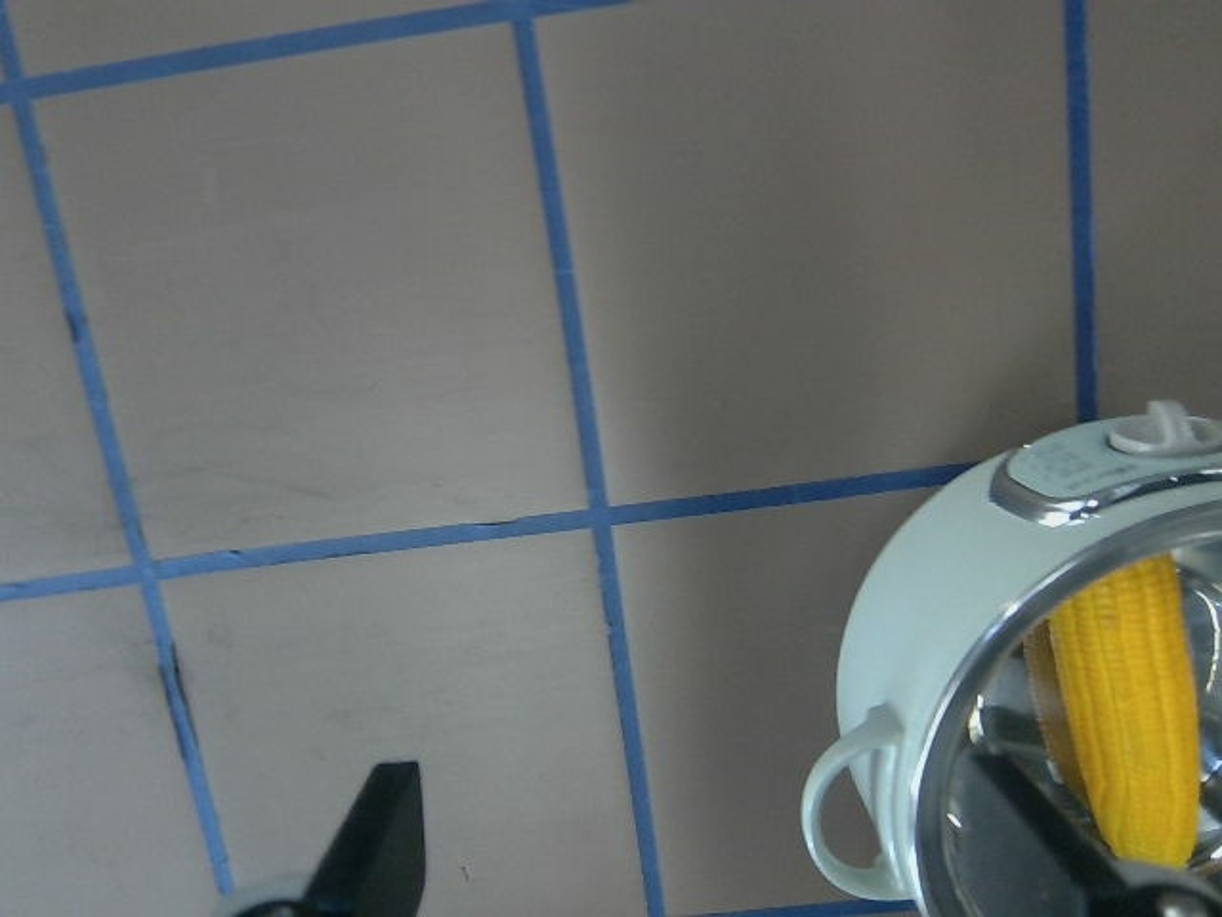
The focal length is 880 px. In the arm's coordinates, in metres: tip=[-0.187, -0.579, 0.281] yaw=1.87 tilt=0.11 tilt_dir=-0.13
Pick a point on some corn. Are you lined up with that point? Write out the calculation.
Corn: pixel (1121, 658)
Going straight down, the gripper lands at: (666, 465)
Gap right in the picture: about 0.176 m
Gap up in the picture: about -0.056 m
Picture right, in the arm's axes = (cos(yaw), sin(yaw)) = (cos(1.87), sin(1.87)) = (-0.295, 0.956)
Picture up, in the arm's axes = (-sin(yaw), cos(yaw)) = (-0.956, -0.295)
Move = gap right * picture right + gap up * picture up = 0.176 * (-0.295, 0.956) + (-0.056) * (-0.956, -0.295) = (0.002, 0.185) m
Goal = tip + move = (-0.187, -0.579) + (0.002, 0.185) = (-0.185, -0.394) m
Distance to move = sqrt(0.002^2 + 0.185^2) = 0.185 m
Lined up (within 0.02 m)? 0.185 >= 0.02, so no
